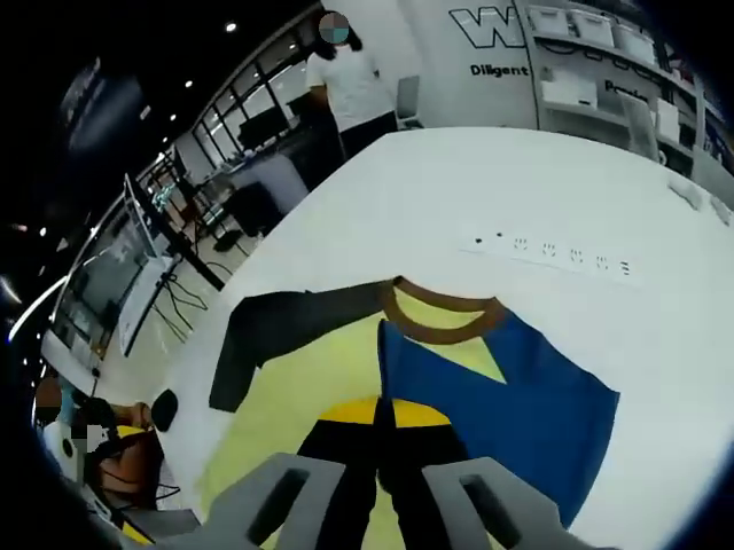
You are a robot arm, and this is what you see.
is the spot at column 440, row 368 more distant from the lens than the spot at column 310, row 369
(A) Yes (B) No
Answer:
B
is the spot at column 208, row 160 more distant from the lens than the spot at column 405, row 267
(A) No (B) Yes
Answer:
B
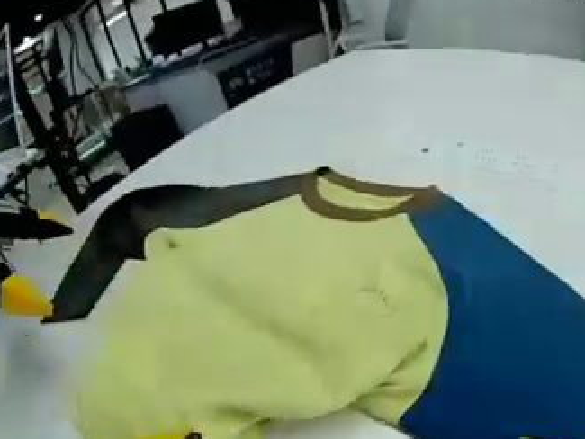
is the spot at column 553, row 193 more distant from the lens than the spot at column 494, row 126
(A) No (B) Yes
Answer:
A
is the spot at column 486, row 146 more distant from the lens than the spot at column 395, row 425
(A) Yes (B) No
Answer:
A
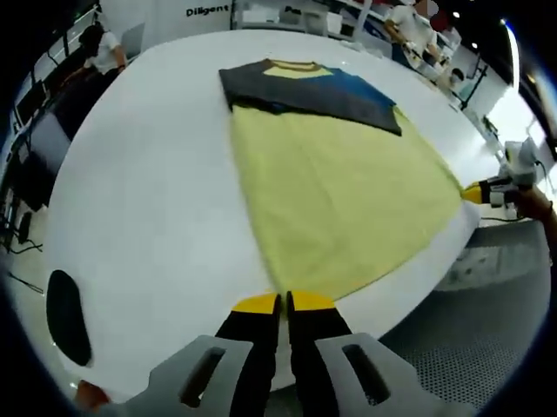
is the spot at column 246, row 277 more distant from the lens than the spot at column 336, row 182
(A) Yes (B) No
Answer:
B
is the spot at column 386, row 133 more distant from the lens than the spot at column 347, row 162
(A) No (B) Yes
Answer:
B
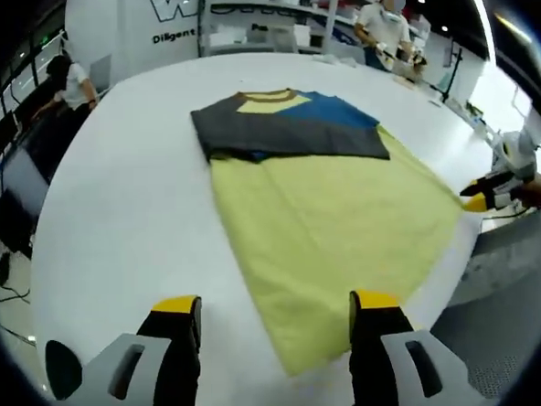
is the spot at column 434, row 154 more distant from the lens than the spot at column 215, row 173
(A) Yes (B) No
Answer:
A
is the spot at column 246, row 361 more distant from the lens than the spot at column 146, row 63
(A) No (B) Yes
Answer:
A
